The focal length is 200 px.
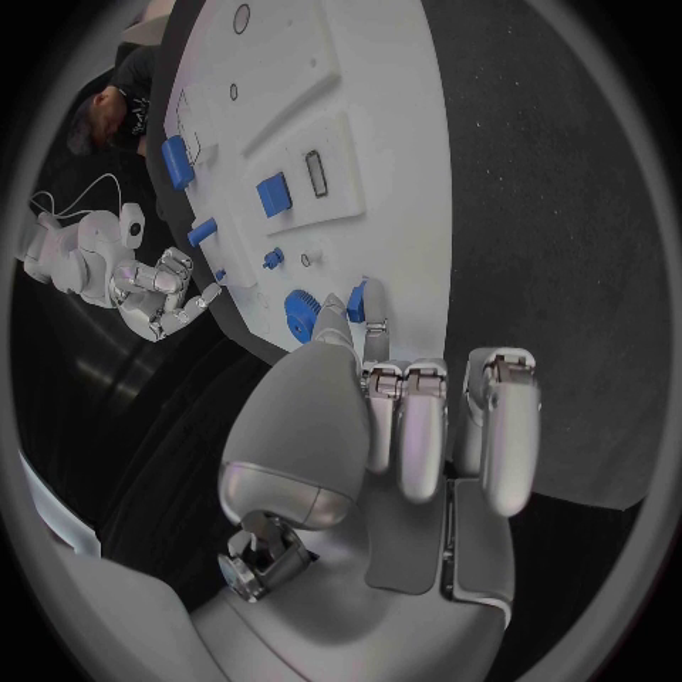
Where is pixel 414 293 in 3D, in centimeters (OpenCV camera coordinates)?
(5.0, -2.7, 12.9)

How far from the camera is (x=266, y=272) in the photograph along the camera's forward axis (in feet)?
0.737

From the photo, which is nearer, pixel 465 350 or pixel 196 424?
pixel 465 350

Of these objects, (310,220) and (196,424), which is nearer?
(310,220)

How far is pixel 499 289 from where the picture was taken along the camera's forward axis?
0.093 metres

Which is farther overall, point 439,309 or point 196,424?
point 196,424

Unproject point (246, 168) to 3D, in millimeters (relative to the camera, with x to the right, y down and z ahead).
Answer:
(-91, -132, 142)

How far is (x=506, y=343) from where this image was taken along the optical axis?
0.106 m

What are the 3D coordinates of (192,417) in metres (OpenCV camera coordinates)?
(-0.842, 0.339, 0.863)

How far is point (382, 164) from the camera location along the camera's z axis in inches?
3.55

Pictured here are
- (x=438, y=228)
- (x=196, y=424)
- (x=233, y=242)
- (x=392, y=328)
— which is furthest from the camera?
(x=196, y=424)

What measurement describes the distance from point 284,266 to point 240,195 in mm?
82

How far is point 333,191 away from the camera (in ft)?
0.356

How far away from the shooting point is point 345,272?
0.154 metres

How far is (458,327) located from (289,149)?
0.504 feet

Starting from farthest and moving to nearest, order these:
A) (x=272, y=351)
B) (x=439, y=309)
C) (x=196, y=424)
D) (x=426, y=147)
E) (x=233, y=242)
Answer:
1. (x=196, y=424)
2. (x=272, y=351)
3. (x=233, y=242)
4. (x=439, y=309)
5. (x=426, y=147)

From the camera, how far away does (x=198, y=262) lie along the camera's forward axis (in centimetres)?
40.5

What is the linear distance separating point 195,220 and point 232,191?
14.2 centimetres

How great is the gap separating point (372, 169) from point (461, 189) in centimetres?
5.0

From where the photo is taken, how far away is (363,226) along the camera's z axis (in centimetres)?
12.1

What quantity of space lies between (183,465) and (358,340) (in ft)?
3.436

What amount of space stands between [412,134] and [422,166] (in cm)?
1.5

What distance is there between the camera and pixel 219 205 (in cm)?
18.3
